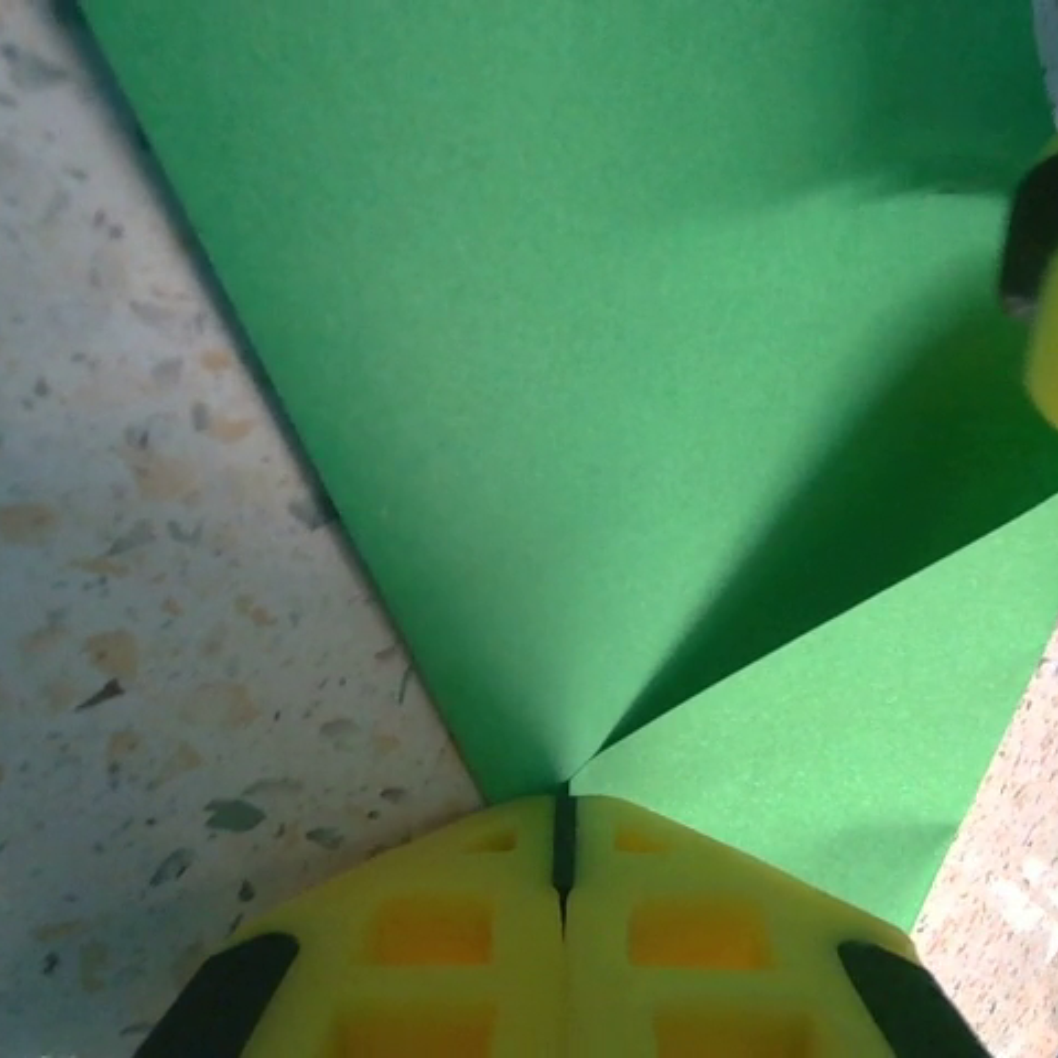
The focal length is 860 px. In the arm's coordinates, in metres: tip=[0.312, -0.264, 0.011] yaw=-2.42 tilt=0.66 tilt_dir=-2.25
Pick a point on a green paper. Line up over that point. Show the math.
Green paper: pixel (829, 759)
Spot straight below the gripper: (553, 832)
Error right in the picture ≈ 0.048 m
Error up in the picture ≈ -0.010 m (measured parallel to the ground, though from here the point appears above the landing spot)
Picture right, in the arm's axes = (cos(yaw), sin(yaw)) = (cos(-2.42), sin(-2.42)) = (-0.751, -0.661)
Picture up, in the arm's axes = (-sin(yaw), cos(yaw)) = (0.661, -0.751)
Move = error right × picture right + error up × picture up = 0.048 × (-0.751, -0.661) + (-0.010) × (0.661, -0.751) = (-0.043, -0.024) m
Target = tip + move = (0.312, -0.264) + (-0.043, -0.024) = (0.269, -0.288) m
Distance to move = √((-0.043)² + (-0.024)²) = 0.049 m
Lined up to begin with (within 0.02 m)? 0.049 ≥ 0.02, so no
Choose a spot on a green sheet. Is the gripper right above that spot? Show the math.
Green sheet: pixel (609, 287)
Spot straight below the gripper: (553, 832)
Error right in the picture ≈ 0.006 m
Error up in the picture ≈ 0.057 m
Picture right, in the arm's axes = (cos(yaw), sin(yaw)) = (cos(-2.42), sin(-2.42)) = (-0.751, -0.661)
Picture up, in the arm's axes = (-sin(yaw), cos(yaw)) = (0.661, -0.751)
Move = error right × picture right + error up × picture up = 0.006 × (-0.751, -0.661) + 0.057 × (0.661, -0.751) = (0.033, -0.047) m
Target = tip + move = (0.312, -0.264) + (0.033, -0.047) = (0.345, -0.311) m
Distance to move = √(0.033² + (-0.047)²) = 0.057 m
Lined up (within 0.02 m)? 0.057 ≥ 0.02, so no
